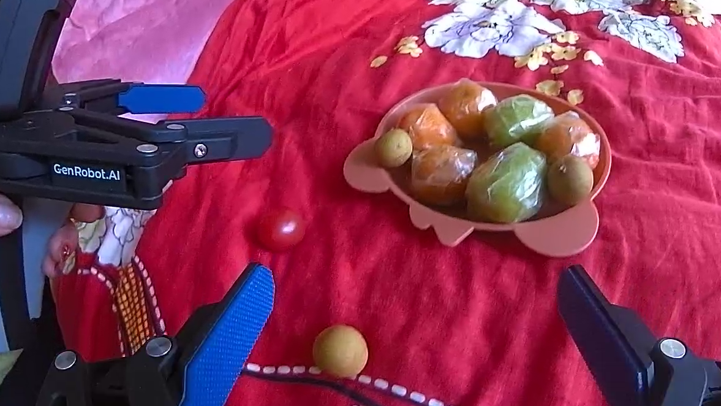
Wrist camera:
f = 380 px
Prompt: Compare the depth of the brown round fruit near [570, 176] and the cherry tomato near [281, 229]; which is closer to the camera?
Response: The brown round fruit.

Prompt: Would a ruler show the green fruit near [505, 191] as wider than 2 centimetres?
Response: Yes.

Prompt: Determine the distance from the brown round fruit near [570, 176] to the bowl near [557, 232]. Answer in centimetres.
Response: About 2.9 centimetres.

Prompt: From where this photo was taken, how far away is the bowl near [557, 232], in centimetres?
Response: About 18.0 centimetres.

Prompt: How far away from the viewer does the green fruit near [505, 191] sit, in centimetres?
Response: About 18.3 centimetres.

